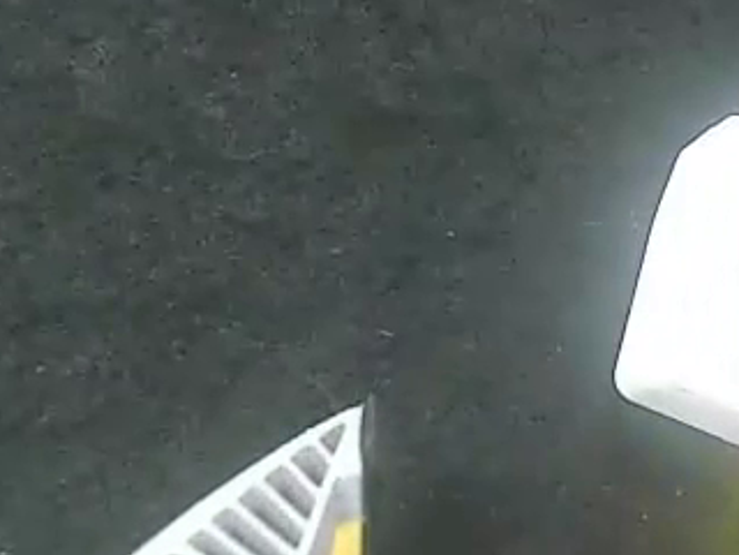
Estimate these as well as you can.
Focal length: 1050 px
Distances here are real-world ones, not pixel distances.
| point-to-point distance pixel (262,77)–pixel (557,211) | 2.1 inches. |
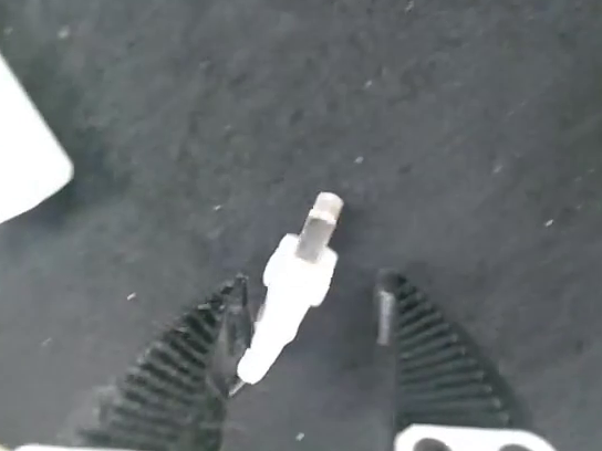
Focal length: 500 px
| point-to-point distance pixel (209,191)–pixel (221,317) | 1.2 inches. |
